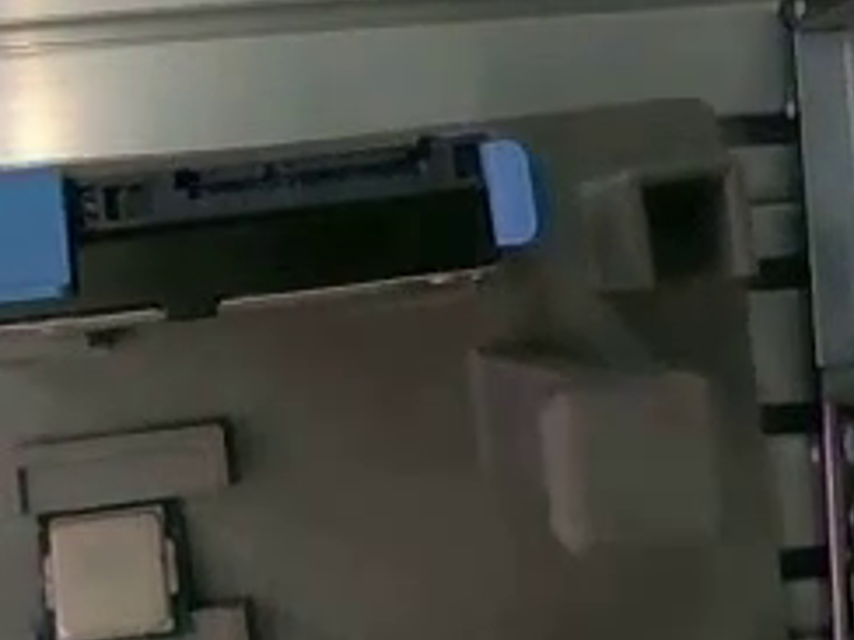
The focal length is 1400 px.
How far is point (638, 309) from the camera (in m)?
0.373
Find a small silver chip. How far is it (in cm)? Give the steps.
Pixel: (110, 561)
Opposite edges: (103, 511), (115, 637)
Apparent span = √((115 - 103)² + (637 - 511)²) = 127 px
Physical span ≈ 3.2 cm
Distance from the camera = focal length · physical span / apparent span = 1400 · 3.2 / 127 = 35.3 cm
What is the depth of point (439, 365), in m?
0.370
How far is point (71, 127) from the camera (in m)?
0.379
